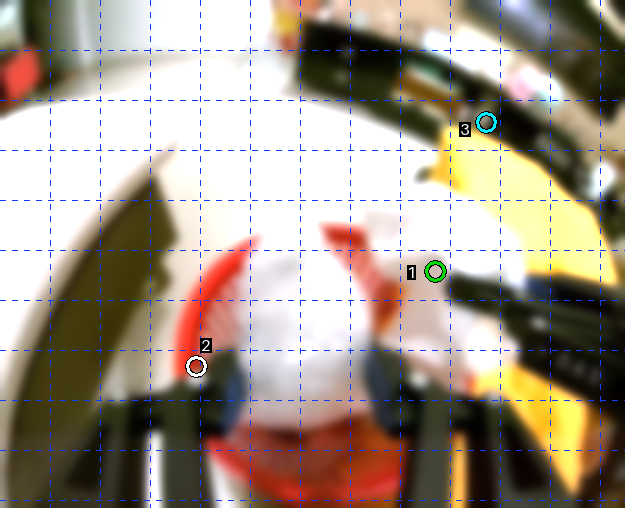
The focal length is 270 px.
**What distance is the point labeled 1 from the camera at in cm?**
I'd estimate 14.8 centimetres.

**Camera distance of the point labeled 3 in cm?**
It's about 112.7 centimetres away.

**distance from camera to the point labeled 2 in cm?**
I'd say 15.2 centimetres.

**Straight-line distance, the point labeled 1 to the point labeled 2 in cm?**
~16.2 centimetres

